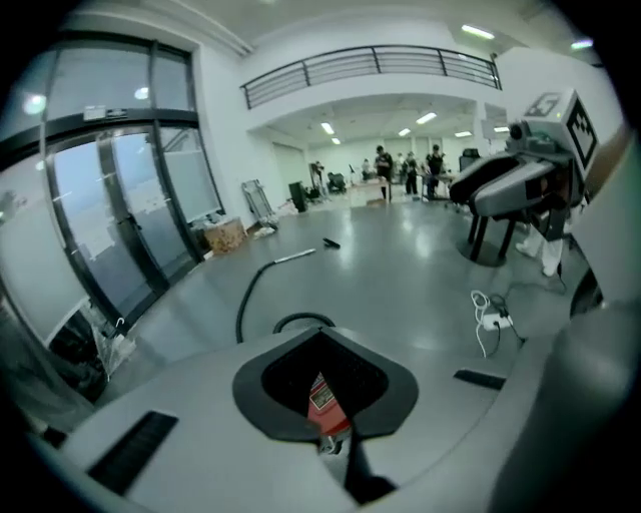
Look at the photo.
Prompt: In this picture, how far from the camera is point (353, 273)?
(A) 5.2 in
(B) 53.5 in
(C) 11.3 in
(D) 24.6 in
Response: B

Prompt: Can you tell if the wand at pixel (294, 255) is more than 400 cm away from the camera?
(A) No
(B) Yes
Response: A

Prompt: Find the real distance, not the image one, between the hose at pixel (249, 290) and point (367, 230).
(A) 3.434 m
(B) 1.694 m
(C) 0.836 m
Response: B

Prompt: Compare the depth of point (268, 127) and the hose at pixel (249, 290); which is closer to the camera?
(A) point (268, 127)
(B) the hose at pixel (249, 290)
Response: B

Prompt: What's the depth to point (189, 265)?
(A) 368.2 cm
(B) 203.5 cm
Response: B

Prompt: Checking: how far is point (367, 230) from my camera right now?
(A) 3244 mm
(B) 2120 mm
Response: B

